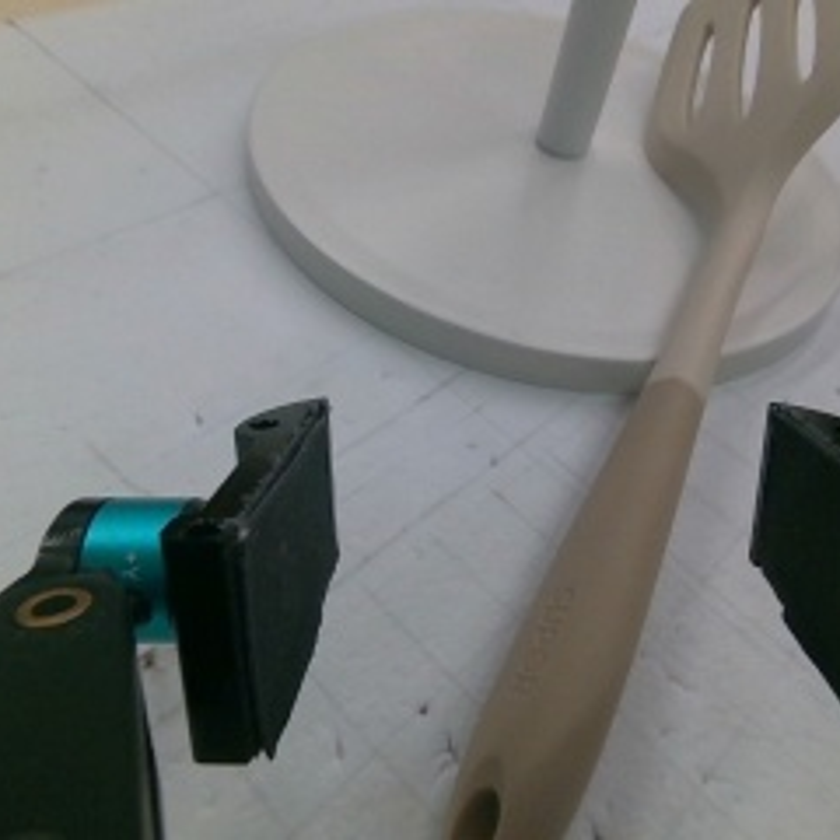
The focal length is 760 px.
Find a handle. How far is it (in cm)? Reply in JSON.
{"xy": [558, 691], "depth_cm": 12.8}
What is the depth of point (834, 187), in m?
0.279
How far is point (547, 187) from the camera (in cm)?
24.7
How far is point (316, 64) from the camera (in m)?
0.272
